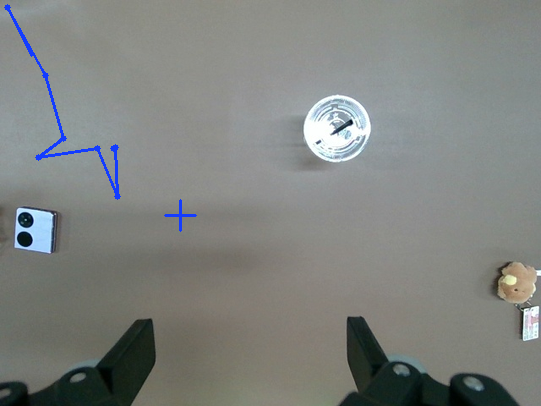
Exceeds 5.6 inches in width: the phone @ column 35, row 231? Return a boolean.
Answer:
False
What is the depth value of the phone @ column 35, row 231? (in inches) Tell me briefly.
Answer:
25.6 inches.
